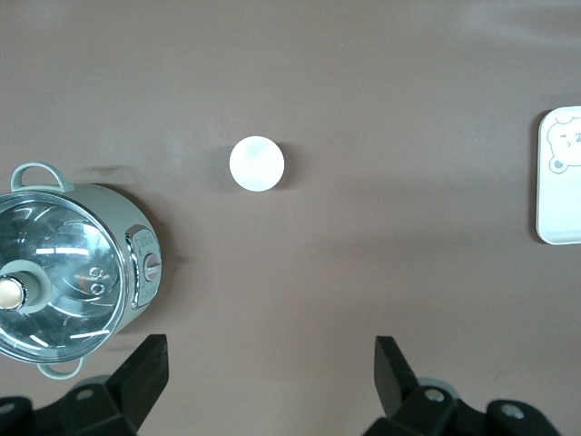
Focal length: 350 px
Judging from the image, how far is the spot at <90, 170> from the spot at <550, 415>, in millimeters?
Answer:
That's roughly 916 mm.
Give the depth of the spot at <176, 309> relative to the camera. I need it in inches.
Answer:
24.2 in or so.
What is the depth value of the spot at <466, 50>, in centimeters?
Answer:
Roughly 54.8 cm from the viewpoint.
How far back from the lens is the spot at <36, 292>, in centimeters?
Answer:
Its depth is about 43.2 cm.
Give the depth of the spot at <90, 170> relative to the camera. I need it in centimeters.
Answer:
Looks like 58.2 cm.
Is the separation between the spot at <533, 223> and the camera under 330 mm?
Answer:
Nope.
